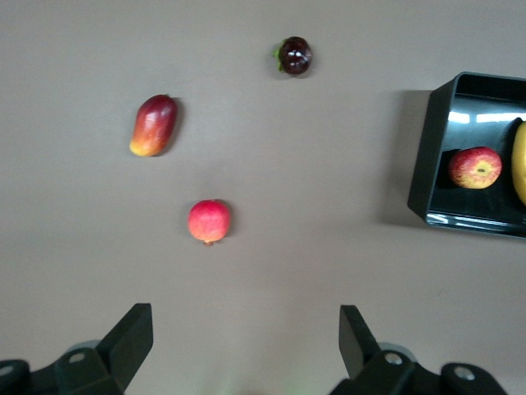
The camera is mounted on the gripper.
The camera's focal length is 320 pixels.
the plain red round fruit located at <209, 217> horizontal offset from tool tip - 9.1 centimeters left
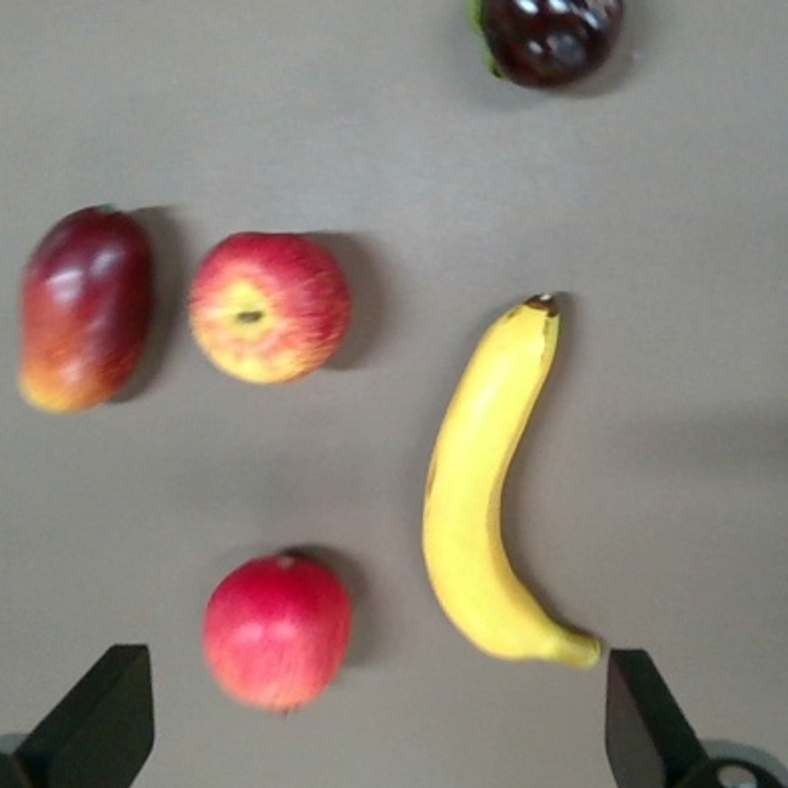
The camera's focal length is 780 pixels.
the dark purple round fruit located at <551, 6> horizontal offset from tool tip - 5.8 centimeters right
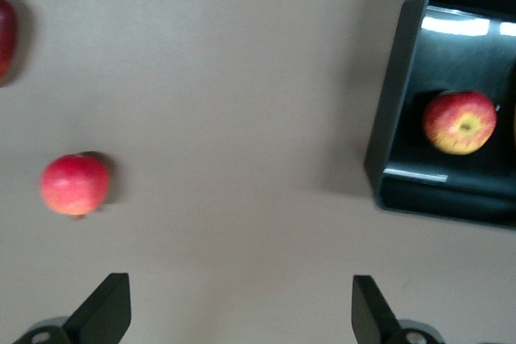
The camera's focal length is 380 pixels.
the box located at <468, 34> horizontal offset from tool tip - 25.7 centimeters right
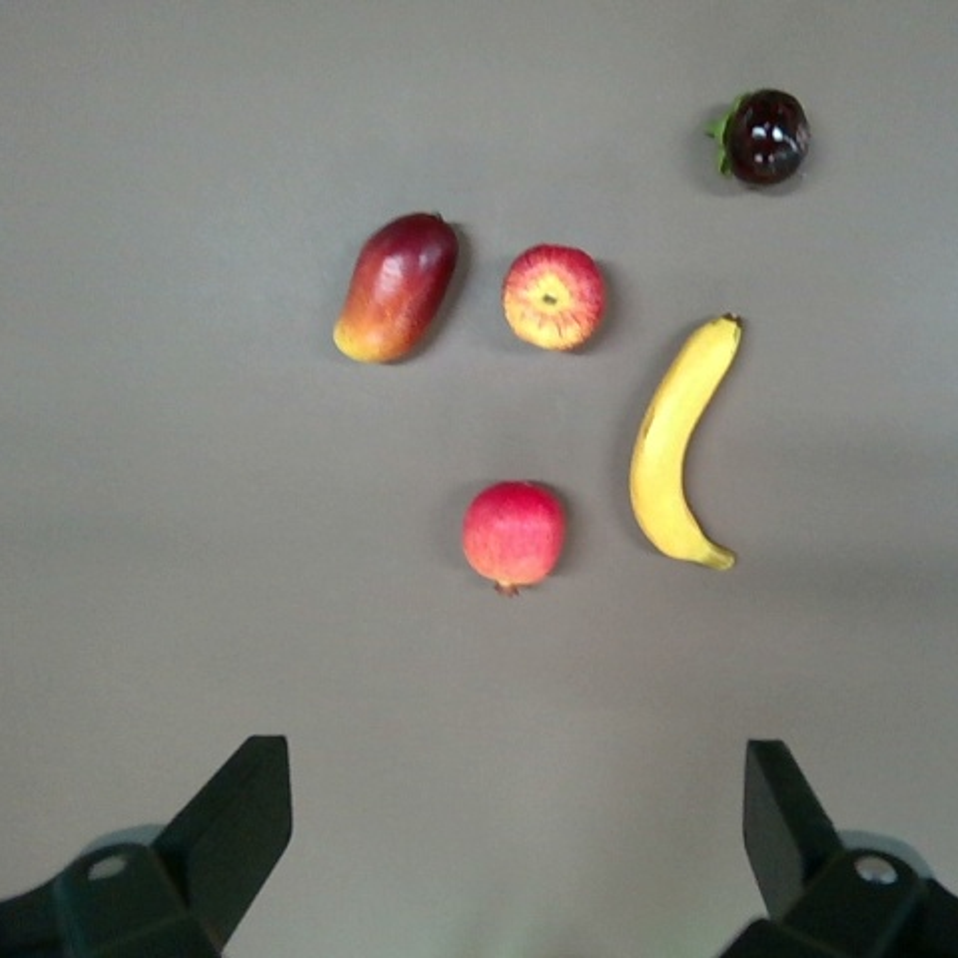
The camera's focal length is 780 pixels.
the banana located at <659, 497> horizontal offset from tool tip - 7.9 centimeters right
